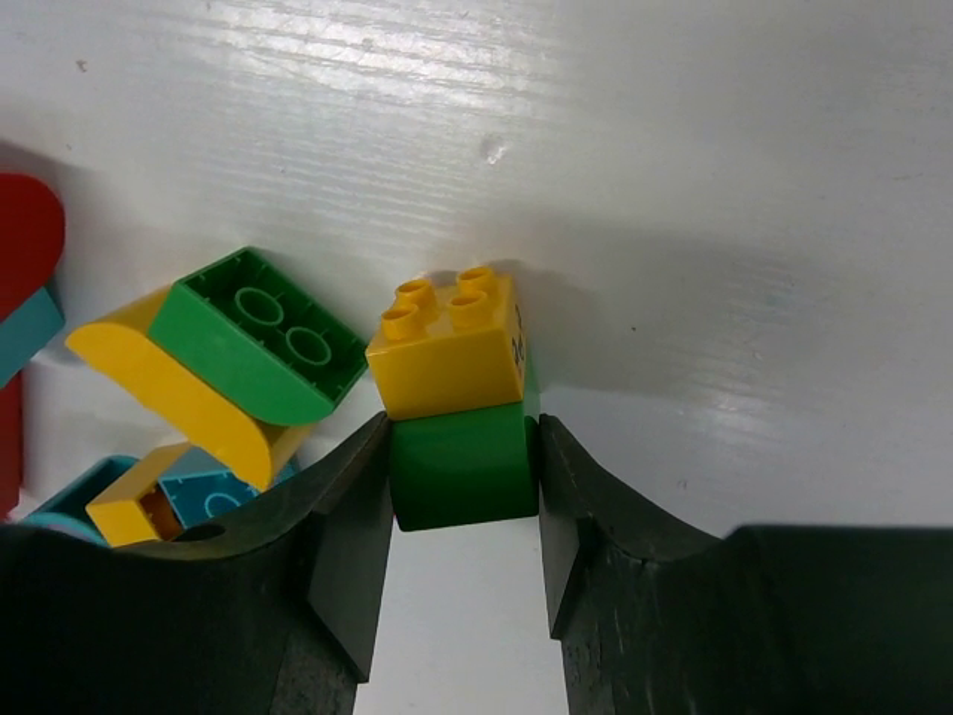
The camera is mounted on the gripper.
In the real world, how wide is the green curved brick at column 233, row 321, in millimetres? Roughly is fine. Maybe 47 mm.
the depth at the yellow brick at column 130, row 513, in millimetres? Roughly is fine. About 169 mm.
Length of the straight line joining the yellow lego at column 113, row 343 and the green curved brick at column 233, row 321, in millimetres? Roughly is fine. Around 30 mm.
